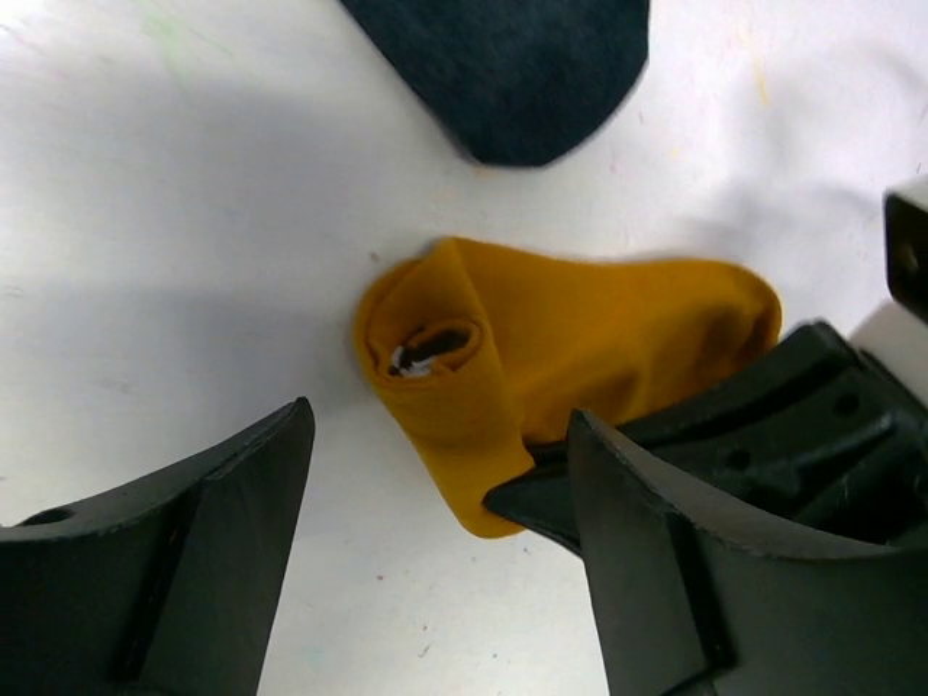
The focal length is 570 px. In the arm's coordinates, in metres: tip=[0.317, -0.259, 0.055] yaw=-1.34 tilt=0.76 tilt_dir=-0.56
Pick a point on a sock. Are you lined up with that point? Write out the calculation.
Sock: at (485, 341)
Going straight down, the gripper lands at: (400, 388)
Error right in the image ≈ 0.025 m
Error up in the image ≈ 0.012 m
Image right, in the arm's axes = (cos(yaw), sin(yaw)) = (cos(-1.34), sin(-1.34)) = (0.229, -0.973)
Image up, in the arm's axes = (-sin(yaw), cos(yaw)) = (0.973, 0.229)
Move = error right · image right + error up · image up = 0.025 · (0.229, -0.973) + 0.012 · (0.973, 0.229) = (0.017, -0.022) m
New position = tip + move = (0.317, -0.259) + (0.017, -0.022) = (0.334, -0.281) m
Length of the move = √(0.017² + (-0.022)²) = 0.028 m
Lined up (within 0.02 m)? 0.028 ≥ 0.02, so no
